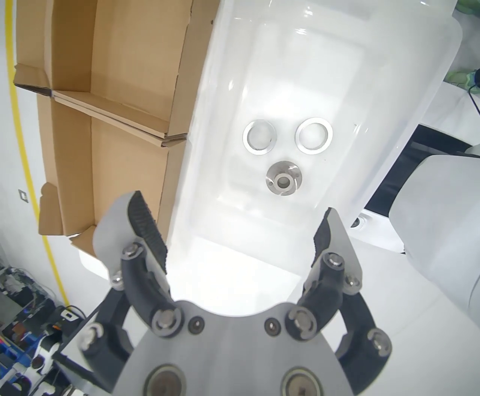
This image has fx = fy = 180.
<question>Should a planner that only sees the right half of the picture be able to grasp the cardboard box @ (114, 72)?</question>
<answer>no</answer>
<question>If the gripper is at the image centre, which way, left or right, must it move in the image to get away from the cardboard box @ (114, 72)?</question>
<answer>right</answer>
